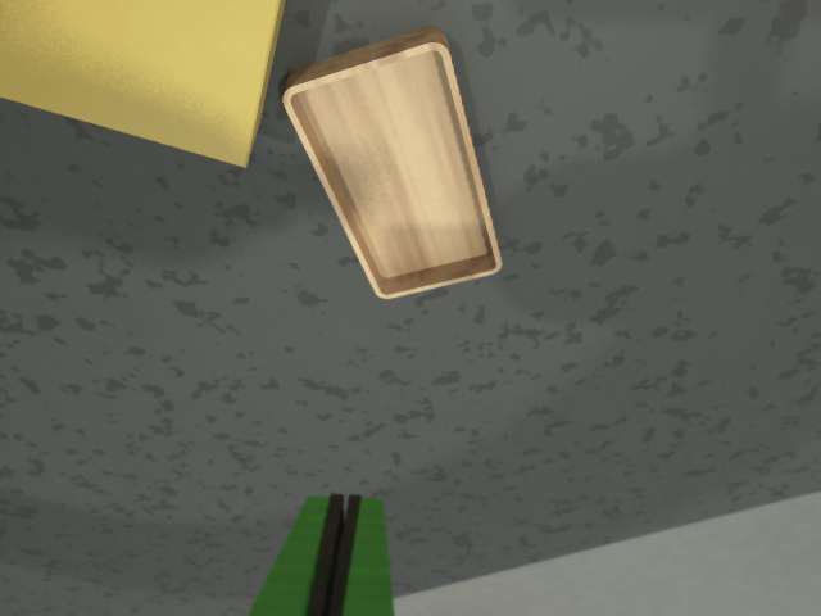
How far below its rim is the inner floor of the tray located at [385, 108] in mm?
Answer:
8
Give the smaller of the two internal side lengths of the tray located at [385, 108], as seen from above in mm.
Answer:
38
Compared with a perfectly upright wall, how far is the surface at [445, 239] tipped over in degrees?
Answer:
90
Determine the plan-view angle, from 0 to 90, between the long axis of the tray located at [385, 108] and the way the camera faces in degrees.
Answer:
15
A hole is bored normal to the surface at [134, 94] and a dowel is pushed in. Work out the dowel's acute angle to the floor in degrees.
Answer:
90
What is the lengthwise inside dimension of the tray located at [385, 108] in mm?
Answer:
70
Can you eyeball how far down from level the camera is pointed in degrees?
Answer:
44
